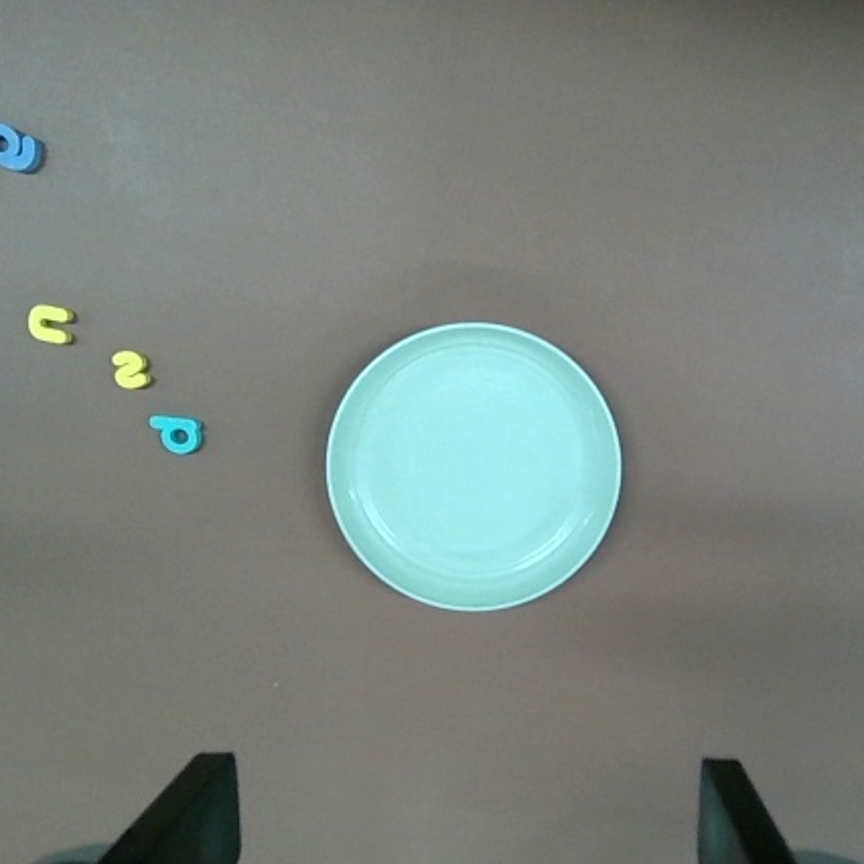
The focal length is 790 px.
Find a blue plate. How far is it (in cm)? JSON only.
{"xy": [475, 457], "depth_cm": 54.7}
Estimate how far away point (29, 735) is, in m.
0.58
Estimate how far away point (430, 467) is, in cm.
54.7
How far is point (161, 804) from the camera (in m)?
0.13
